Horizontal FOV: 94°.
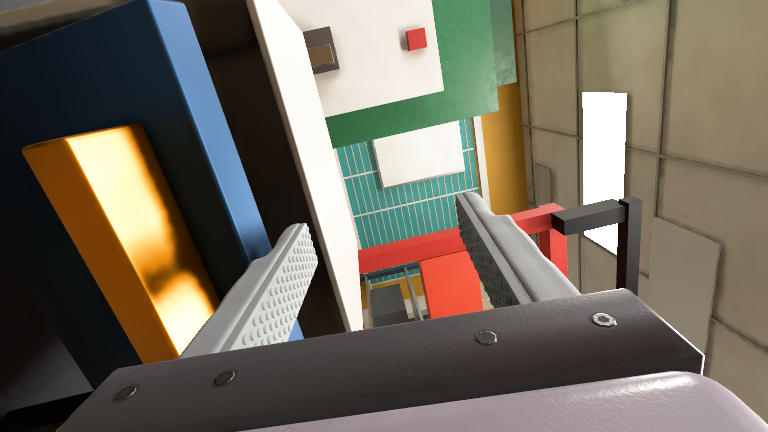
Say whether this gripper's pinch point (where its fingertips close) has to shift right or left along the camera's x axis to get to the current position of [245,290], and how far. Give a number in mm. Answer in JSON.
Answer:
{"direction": "left", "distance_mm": 48}

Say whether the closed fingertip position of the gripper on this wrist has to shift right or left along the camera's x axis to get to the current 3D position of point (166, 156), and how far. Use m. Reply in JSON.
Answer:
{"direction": "left", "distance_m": 0.091}

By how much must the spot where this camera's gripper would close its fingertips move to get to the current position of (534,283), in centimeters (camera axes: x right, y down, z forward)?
(4.0, 1.1, -9.0)

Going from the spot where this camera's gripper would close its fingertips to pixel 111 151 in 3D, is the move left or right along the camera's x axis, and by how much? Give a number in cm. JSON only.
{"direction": "left", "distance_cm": 10.1}

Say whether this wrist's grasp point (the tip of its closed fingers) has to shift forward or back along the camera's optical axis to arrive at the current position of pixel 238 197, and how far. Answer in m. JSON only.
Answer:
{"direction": "back", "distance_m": 0.024}

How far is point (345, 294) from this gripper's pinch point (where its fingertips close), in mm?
119

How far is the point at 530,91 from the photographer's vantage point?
443.7 centimetres

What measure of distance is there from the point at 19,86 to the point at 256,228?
0.118 metres

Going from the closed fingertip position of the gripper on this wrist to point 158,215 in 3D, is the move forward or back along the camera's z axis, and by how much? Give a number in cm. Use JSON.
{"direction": "back", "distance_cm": 3.6}

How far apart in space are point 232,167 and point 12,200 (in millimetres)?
134

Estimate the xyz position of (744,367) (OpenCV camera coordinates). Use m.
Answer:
(2.447, 1.028, 2.443)

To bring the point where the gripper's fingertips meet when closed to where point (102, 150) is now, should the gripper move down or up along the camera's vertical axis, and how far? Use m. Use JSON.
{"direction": "up", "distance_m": 0.031}

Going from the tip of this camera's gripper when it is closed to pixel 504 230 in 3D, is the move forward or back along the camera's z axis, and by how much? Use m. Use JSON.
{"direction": "back", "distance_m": 0.057}

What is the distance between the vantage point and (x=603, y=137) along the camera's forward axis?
3.257m

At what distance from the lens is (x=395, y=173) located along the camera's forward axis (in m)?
4.823

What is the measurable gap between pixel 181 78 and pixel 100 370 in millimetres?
214

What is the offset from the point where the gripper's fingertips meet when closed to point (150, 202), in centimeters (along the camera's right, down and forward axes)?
(-9.5, -1.3, -3.9)

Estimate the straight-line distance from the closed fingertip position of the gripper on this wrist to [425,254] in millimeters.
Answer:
1406

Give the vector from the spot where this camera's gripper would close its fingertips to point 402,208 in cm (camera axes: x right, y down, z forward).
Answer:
(26.0, -11.3, 487.8)

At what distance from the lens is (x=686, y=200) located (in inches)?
102.05
